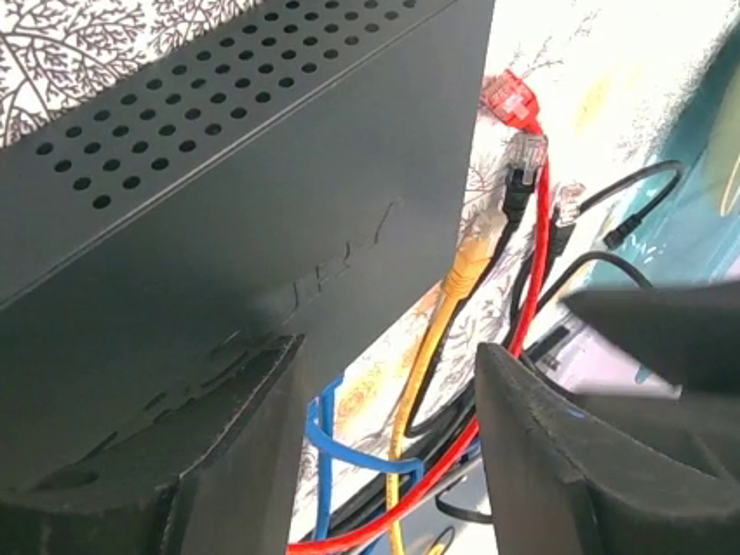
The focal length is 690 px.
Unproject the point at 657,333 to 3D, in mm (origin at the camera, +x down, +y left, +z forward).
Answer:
(18, -91, 213)

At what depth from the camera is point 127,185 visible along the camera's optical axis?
10.2 centimetres

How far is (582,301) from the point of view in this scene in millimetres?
209

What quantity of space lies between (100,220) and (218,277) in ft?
0.09

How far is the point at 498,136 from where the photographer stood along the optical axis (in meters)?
0.24

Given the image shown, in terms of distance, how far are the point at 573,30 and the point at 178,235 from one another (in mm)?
186

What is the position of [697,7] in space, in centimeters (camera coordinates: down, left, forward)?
(-13.9, -16.9, 34.3)

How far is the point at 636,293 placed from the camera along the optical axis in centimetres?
20.6

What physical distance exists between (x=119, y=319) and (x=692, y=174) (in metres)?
0.49

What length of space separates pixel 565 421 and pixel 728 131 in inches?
17.59

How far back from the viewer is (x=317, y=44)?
0.386 feet

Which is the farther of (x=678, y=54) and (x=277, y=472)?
(x=678, y=54)

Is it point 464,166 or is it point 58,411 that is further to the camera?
point 464,166

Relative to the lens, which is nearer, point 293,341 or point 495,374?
point 495,374

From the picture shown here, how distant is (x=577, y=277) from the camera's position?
0.52 metres

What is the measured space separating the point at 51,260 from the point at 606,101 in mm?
283

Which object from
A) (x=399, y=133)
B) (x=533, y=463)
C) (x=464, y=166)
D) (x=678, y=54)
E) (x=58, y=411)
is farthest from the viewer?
(x=678, y=54)

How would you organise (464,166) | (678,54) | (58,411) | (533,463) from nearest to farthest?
1. (533,463)
2. (58,411)
3. (464,166)
4. (678,54)

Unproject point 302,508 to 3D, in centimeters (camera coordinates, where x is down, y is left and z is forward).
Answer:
(11.0, 3.2, 32.6)

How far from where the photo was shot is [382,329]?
0.19 meters

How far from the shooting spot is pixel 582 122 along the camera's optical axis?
30.8 centimetres

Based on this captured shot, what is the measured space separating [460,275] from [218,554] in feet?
0.72

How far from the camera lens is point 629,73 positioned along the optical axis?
0.32 metres
